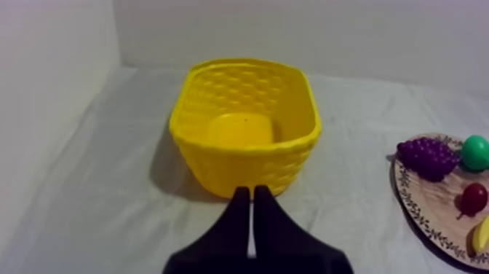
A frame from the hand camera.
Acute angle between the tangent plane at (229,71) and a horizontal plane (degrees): 86 deg
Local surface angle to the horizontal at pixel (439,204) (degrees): 2 deg
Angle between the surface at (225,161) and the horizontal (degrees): 82 deg
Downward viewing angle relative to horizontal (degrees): 40 deg
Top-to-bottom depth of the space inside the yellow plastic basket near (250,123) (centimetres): 11.0 cm
